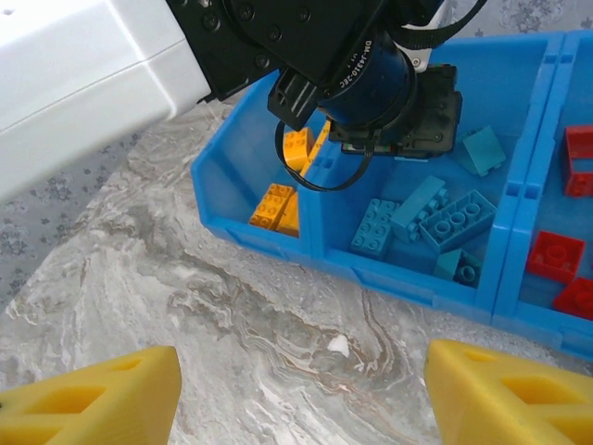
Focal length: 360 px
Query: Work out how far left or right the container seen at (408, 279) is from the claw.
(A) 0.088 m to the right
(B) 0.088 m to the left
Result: A
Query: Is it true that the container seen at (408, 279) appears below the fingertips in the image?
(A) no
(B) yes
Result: A
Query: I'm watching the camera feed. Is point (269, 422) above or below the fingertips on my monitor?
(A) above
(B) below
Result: B
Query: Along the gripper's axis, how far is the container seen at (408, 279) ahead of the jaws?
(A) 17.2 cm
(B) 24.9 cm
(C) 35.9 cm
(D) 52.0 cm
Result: A
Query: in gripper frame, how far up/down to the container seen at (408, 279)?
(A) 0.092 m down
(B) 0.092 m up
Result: A
